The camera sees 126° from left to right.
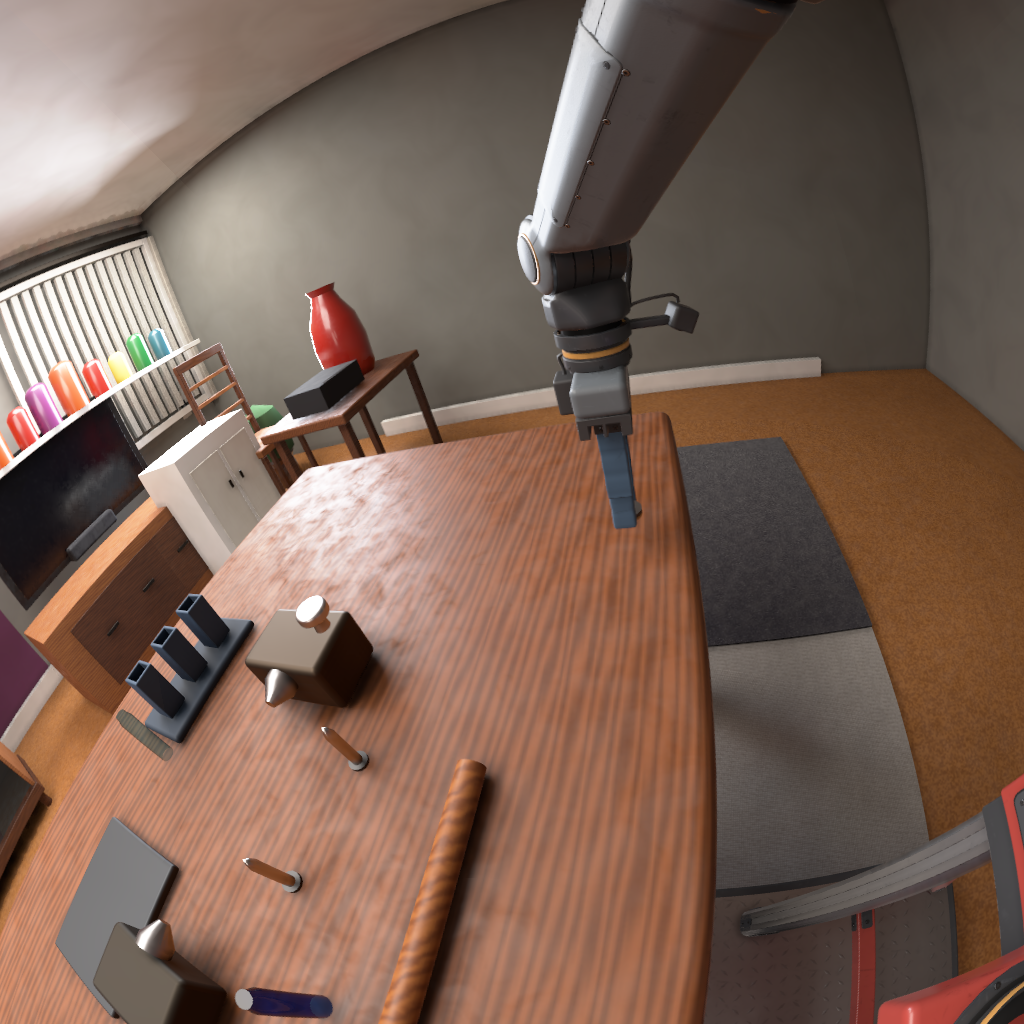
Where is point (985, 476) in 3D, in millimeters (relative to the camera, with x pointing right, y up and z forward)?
(2199, 165, 1367)

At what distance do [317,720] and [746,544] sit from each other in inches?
60.46

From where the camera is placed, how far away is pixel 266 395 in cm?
350.5

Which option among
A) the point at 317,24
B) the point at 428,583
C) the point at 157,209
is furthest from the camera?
the point at 157,209

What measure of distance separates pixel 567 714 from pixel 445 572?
27.3 cm

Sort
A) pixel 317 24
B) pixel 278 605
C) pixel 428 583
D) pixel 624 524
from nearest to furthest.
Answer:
pixel 624 524 → pixel 428 583 → pixel 278 605 → pixel 317 24

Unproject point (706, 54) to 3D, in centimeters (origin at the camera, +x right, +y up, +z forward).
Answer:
(7.5, 17.6, 10.6)

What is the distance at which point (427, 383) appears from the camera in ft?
10.478

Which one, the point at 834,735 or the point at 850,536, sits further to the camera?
the point at 850,536

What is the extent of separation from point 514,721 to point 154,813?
1.512 ft

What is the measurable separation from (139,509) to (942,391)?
16.908 ft

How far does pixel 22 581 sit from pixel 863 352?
17.895ft

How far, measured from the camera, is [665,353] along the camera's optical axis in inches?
107.56

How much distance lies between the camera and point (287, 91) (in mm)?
1895

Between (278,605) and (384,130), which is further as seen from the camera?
(384,130)

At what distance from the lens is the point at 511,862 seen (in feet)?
0.942

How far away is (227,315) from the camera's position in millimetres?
3091

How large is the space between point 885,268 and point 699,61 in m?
3.239

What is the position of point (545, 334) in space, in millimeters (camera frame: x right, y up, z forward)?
(213, 1129, 2823)

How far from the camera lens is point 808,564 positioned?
1.377 metres

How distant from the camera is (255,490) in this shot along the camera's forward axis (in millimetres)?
2466

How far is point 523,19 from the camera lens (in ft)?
5.197
